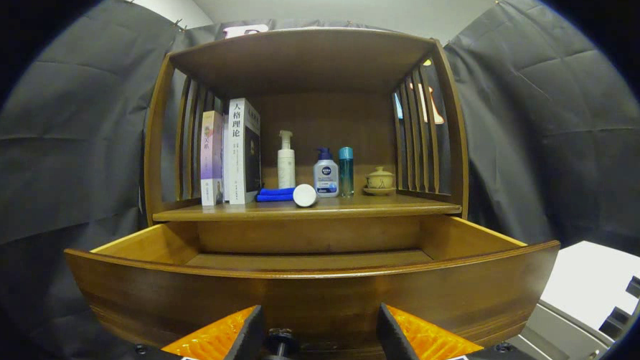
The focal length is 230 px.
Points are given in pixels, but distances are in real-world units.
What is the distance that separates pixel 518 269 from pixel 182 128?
1.977 feet

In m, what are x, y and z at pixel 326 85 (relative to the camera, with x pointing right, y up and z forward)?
(0.018, 0.319, 0.638)

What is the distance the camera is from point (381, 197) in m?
0.53

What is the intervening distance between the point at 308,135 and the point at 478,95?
1.14 metres

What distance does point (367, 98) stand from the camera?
27.32 inches

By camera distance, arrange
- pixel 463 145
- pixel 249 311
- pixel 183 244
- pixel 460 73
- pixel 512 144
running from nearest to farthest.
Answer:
pixel 249 311 < pixel 463 145 < pixel 183 244 < pixel 512 144 < pixel 460 73

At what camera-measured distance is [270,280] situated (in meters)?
0.13

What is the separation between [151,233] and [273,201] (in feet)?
0.89

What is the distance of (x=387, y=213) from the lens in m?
0.33

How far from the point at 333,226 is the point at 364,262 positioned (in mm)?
99

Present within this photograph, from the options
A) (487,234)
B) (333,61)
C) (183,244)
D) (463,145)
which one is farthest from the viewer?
(333,61)

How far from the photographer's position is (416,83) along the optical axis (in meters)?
0.50

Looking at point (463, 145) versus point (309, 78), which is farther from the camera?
point (309, 78)

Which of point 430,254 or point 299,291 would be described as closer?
point 299,291

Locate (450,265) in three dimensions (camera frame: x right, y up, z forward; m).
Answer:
(0.089, -0.063, 0.131)

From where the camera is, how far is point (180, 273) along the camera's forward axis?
0.13 m

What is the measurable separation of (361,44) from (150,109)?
1.421 feet

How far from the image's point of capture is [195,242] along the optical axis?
0.43 meters

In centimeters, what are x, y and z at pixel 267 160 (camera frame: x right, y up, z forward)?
(-15.2, 7.0, 68.2)

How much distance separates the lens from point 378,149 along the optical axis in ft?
2.26

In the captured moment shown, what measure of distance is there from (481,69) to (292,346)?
5.561 ft

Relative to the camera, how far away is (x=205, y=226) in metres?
0.44

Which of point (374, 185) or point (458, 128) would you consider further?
point (374, 185)
